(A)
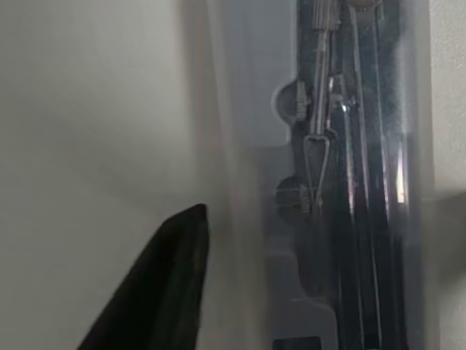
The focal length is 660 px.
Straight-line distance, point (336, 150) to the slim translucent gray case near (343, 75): 0.5 in.
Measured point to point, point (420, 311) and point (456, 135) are 1.4 in apart.
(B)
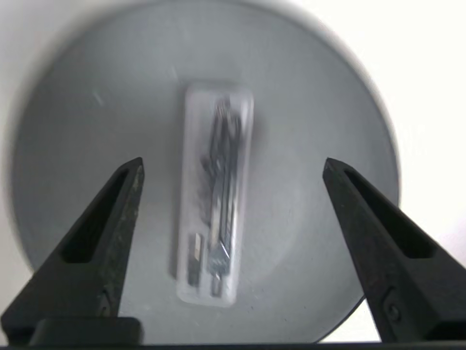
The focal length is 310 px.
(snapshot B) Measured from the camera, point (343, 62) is 6.3 in away.
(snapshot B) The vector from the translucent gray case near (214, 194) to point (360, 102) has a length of 3.7 in.
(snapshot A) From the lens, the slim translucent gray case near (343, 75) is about 4.6 in away.
